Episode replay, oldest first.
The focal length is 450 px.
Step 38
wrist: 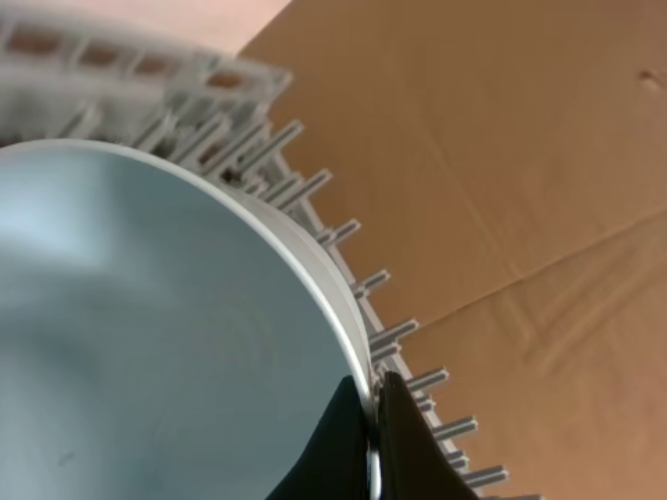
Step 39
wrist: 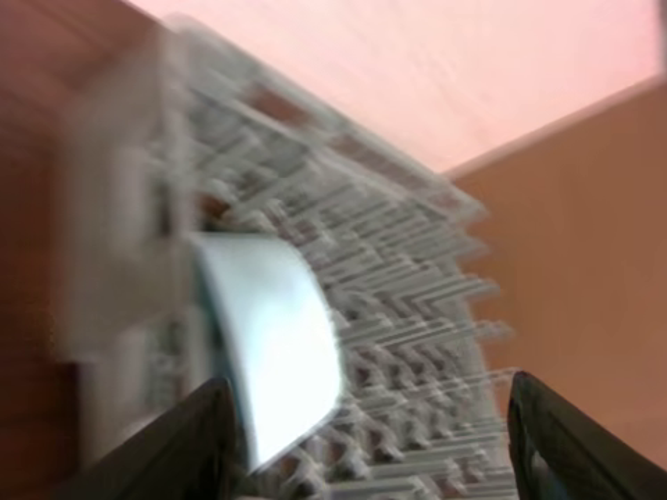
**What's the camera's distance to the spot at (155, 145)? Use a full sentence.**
The spot at (155, 145) lies at roughly 8.7 in from the camera.

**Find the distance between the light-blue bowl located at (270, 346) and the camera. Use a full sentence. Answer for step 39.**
Looking through the camera, the light-blue bowl located at (270, 346) is about 7.5 in away.

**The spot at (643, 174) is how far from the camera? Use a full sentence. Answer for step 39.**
Measured from the camera, the spot at (643, 174) is 21.2 in away.

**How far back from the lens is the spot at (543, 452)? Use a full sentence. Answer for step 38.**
Along the camera's viewing axis, the spot at (543, 452) is 19.2 in out.

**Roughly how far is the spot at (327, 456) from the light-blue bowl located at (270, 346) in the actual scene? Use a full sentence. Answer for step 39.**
As the crow flies, the spot at (327, 456) to the light-blue bowl located at (270, 346) is 7.2 in.

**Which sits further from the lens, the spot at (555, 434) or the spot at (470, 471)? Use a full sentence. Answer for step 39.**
Looking at the spot at (470, 471) and the spot at (555, 434), the one further back is the spot at (470, 471).

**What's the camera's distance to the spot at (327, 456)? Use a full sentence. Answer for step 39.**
Judging by eye, the spot at (327, 456) is 13.1 in from the camera.

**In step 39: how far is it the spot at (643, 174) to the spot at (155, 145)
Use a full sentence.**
Between the spot at (643, 174) and the spot at (155, 145), the distance is 22.6 in.

